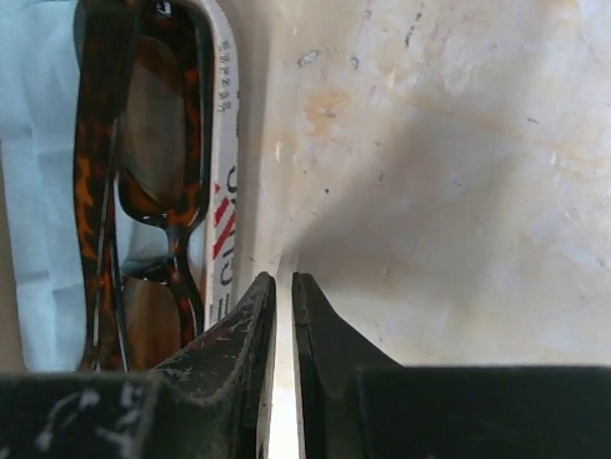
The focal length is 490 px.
<question>Between point [319, 377] and point [547, 373], which is further from where the shot was taken? Answer in a sentence.</question>
<answer>Between point [319, 377] and point [547, 373], the one that lies farther from the camera is point [319, 377].</answer>
<question>Find the real distance, not the image one, between point [31, 353] and point [319, 377]. Answer in a sentence.</question>
<answer>The distance of point [31, 353] from point [319, 377] is about 5.2 inches.</answer>
<question>quick check: point [44, 140] or point [31, 353] closer to cam? Answer in a sentence.</question>
<answer>For point [44, 140] versus point [31, 353], closer to the camera is point [44, 140].</answer>
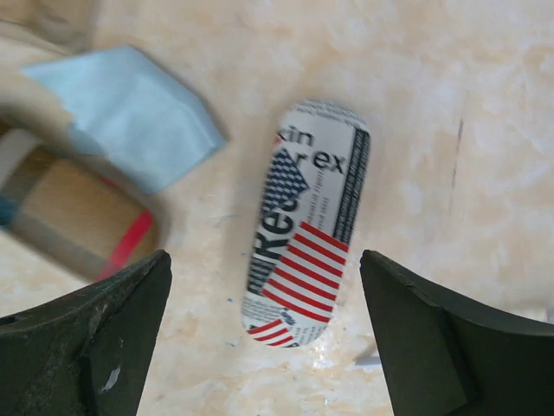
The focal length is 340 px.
<question>Between point [519, 318] and point [217, 183], which is further from where the shot was taken? Answer in a sentence.</question>
<answer>Between point [519, 318] and point [217, 183], the one that lies farther from the camera is point [217, 183].</answer>
<question>Find the real distance, not the image one, between point [112, 96] and point [200, 48]. Answer in a sentence.</question>
<answer>The distance of point [112, 96] from point [200, 48] is about 2.6 inches.</answer>
<question>quick check: point [112, 96] or point [51, 334] closer to cam? Answer in a sentence.</question>
<answer>For point [112, 96] versus point [51, 334], closer to the camera is point [51, 334].</answer>
